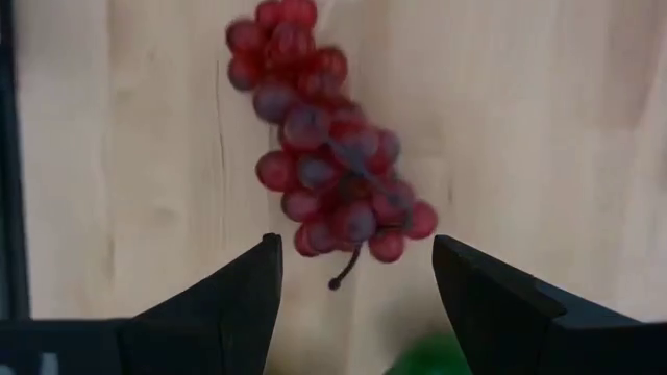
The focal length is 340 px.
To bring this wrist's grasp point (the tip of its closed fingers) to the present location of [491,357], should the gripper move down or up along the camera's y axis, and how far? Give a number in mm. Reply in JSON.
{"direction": "down", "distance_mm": 20}

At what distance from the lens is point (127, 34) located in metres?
0.182

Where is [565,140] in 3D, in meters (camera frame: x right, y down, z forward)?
(0.114, -0.024, 0.164)

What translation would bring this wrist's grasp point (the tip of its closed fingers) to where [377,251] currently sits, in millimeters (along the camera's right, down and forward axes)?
(10, 9, 40)

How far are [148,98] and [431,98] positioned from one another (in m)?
0.151

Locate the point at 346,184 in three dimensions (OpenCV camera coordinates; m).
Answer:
(0.006, -0.002, 0.136)

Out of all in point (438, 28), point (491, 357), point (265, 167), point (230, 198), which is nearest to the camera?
point (491, 357)

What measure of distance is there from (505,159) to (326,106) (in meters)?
0.098

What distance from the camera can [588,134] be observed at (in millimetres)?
162

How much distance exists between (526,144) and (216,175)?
161 mm

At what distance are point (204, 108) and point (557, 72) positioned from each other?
17.8 centimetres

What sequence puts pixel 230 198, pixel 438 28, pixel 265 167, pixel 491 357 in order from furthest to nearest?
pixel 230 198 → pixel 438 28 → pixel 265 167 → pixel 491 357

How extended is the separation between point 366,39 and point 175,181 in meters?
0.128

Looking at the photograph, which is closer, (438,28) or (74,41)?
(438,28)

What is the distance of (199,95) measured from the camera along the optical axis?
7.14 inches

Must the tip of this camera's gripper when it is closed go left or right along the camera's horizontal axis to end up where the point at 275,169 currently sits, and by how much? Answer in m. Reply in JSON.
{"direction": "left", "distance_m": 0.033}

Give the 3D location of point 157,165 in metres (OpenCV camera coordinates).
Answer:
(-0.097, -0.014, 0.188)

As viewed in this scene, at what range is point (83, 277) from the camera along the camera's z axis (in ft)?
0.660

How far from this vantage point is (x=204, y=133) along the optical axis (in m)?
0.183

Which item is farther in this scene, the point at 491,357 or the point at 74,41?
the point at 74,41

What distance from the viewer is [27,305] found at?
0.678ft

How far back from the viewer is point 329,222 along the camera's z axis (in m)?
0.144

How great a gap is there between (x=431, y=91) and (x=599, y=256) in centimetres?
11.8

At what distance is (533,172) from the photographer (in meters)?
0.167

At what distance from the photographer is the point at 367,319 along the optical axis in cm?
18.4

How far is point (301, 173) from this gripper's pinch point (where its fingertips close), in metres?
0.041

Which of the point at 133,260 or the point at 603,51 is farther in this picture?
the point at 133,260
